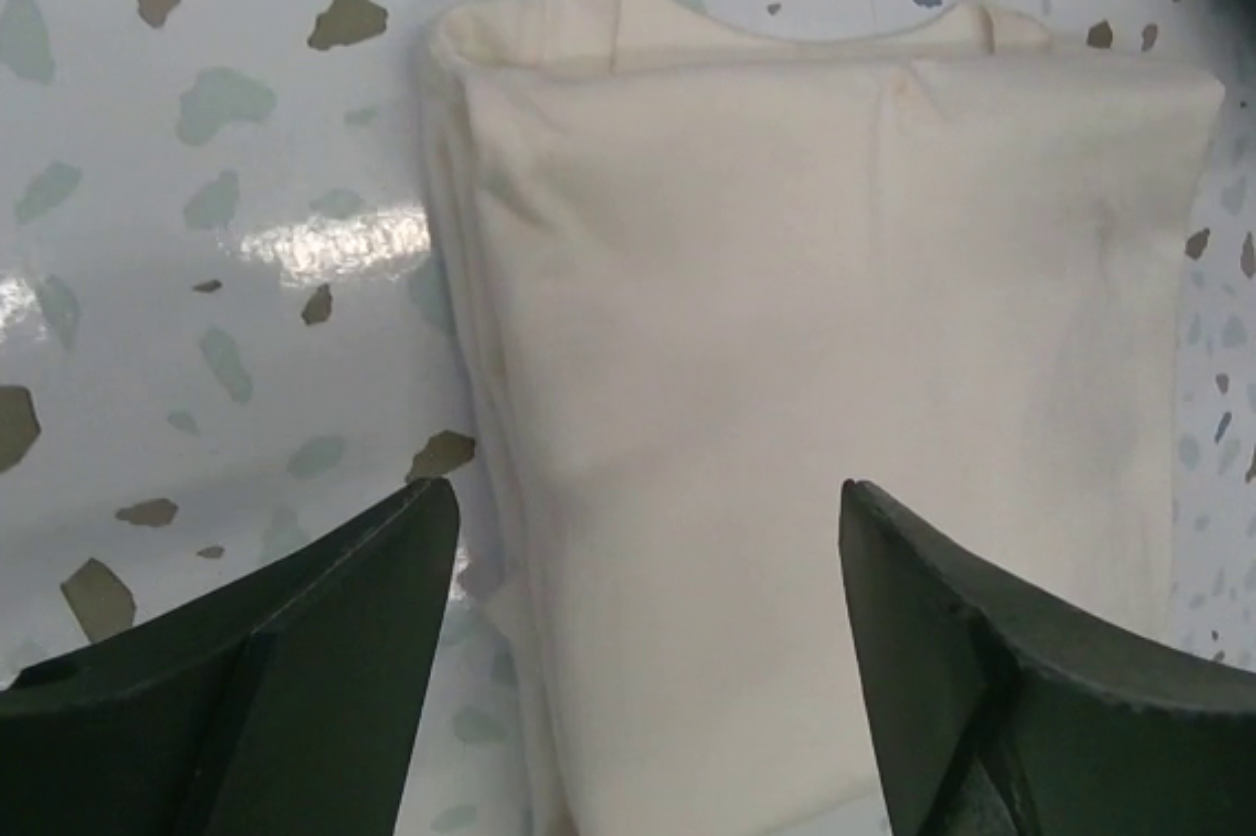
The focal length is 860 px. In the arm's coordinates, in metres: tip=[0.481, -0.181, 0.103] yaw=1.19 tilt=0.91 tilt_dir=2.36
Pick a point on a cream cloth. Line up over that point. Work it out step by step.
Cream cloth: pixel (758, 272)
Where the gripper would land: (539, 454)
Gap right in the image ≈ 0.062 m
Gap up in the image ≈ 0.044 m
Image right, in the arm's axes = (cos(yaw), sin(yaw)) = (cos(1.19), sin(1.19)) = (0.372, 0.928)
Image up, in the arm's axes = (-sin(yaw), cos(yaw)) = (-0.928, 0.372)
Move = gap right × image right + gap up × image up = 0.062 × (0.372, 0.928) + 0.044 × (-0.928, 0.372) = (-0.018, 0.074) m
Goal = tip + move = (0.481, -0.181) + (-0.018, 0.074) = (0.463, -0.107) m
Length of the move = √((-0.018)² + 0.074²) = 0.076 m
Already lined up (within 0.02 m)? 0.076 ≥ 0.02, so no
